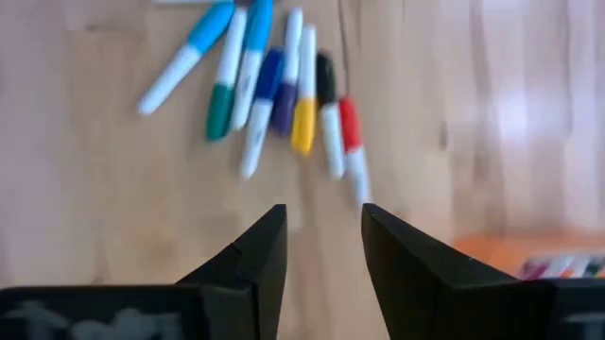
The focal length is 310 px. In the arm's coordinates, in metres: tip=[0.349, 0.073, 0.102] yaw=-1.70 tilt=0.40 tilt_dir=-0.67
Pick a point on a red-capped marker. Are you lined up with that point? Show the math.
Red-capped marker: at (352, 130)
Where the gripper would land: (281, 193)
Gap right in the picture ≈ 0.050 m
Gap up in the picture ≈ 0.045 m
Picture right, in the arm's axes = (cos(yaw), sin(yaw)) = (cos(-1.70), sin(-1.70)) = (-0.129, -0.992)
Picture up, in the arm's axes = (-sin(yaw), cos(yaw)) = (0.992, -0.129)
Move = gap right * picture right + gap up * picture up = 0.050 * (-0.129, -0.992) + 0.045 * (0.992, -0.129) = (0.038, -0.055) m
Goal = tip + move = (0.349, 0.073) + (0.038, -0.055) = (0.387, 0.018) m
Distance to move = sqrt(0.038^2 + (-0.055)^2) = 0.067 m
Lined up (within 0.02 m)? 0.067 >= 0.02, so no
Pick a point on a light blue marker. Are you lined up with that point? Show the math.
Light blue marker: at (213, 24)
Where the gripper would land: (281, 193)
Gap right in the picture ≈ -0.046 m
Gap up in the picture ≈ 0.108 m
Picture right, in the arm's axes = (cos(yaw), sin(yaw)) = (cos(-1.70), sin(-1.70)) = (-0.129, -0.992)
Picture up, in the arm's axes = (-sin(yaw), cos(yaw)) = (0.992, -0.129)
Move = gap right * picture right + gap up * picture up = -0.046 * (-0.129, -0.992) + 0.108 * (0.992, -0.129) = (0.113, 0.032) m
Goal = tip + move = (0.349, 0.073) + (0.113, 0.032) = (0.462, 0.105) m
Distance to move = sqrt(0.113^2 + 0.032^2) = 0.117 m
Lined up (within 0.02 m)? 0.117 >= 0.02, so no
